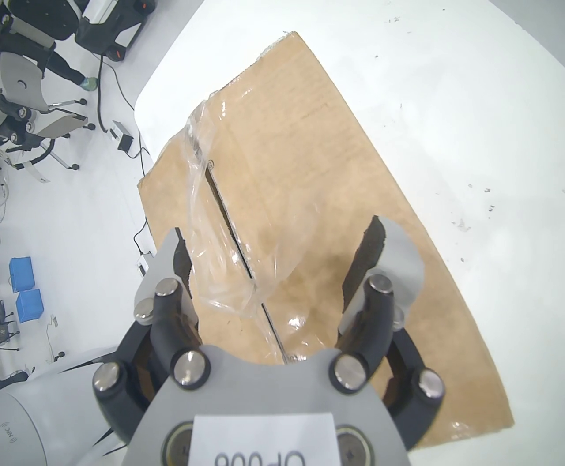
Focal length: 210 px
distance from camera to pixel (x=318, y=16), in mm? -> 305
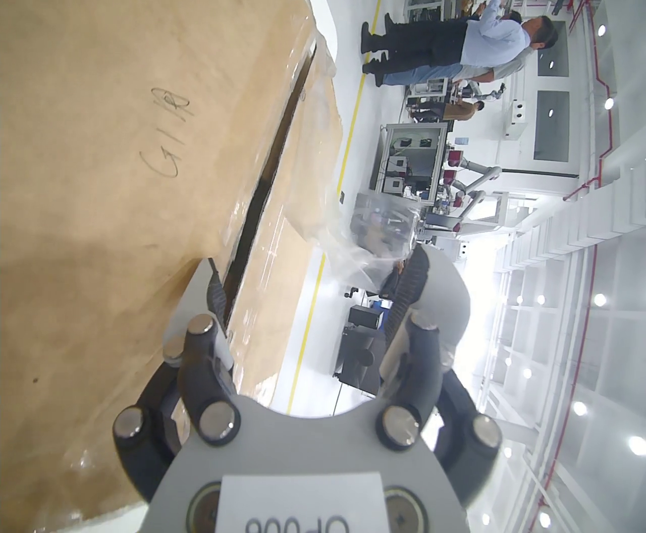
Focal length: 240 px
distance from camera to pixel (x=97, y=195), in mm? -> 90
